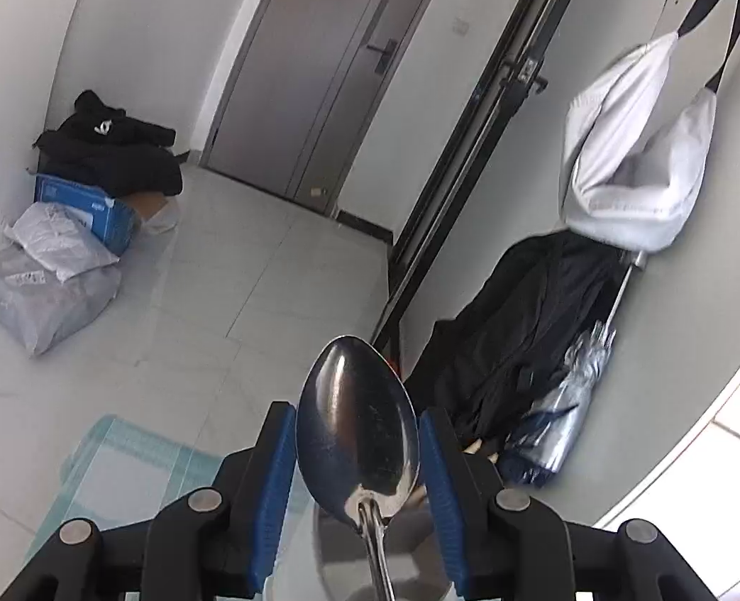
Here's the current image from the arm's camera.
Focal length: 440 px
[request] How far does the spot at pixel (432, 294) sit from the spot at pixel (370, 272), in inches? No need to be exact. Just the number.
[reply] 31
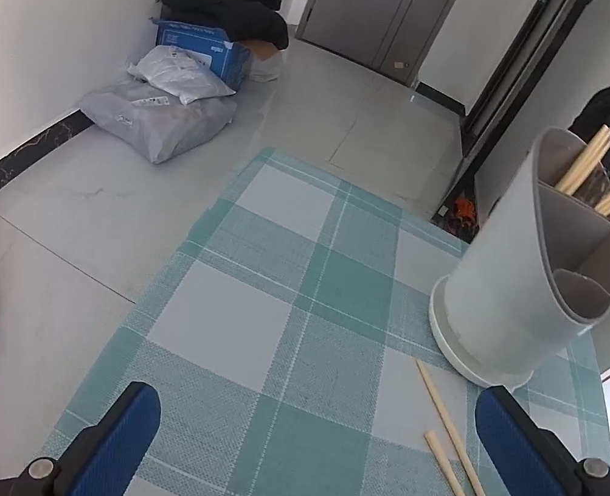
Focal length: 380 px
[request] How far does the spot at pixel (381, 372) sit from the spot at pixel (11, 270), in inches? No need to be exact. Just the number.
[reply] 30
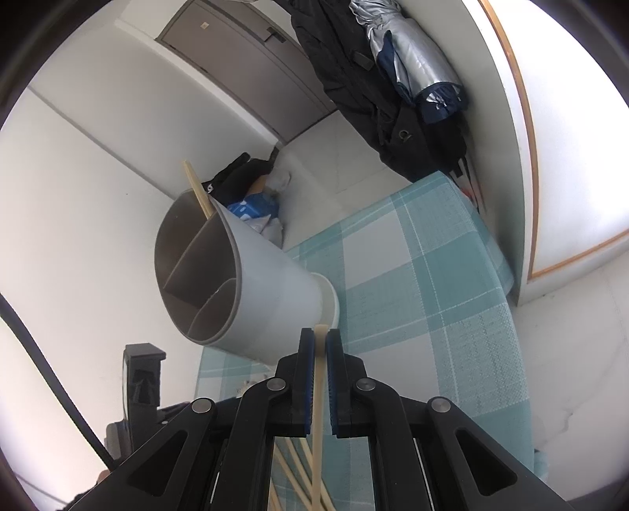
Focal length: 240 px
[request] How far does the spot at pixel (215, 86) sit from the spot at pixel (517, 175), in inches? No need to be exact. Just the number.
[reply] 100
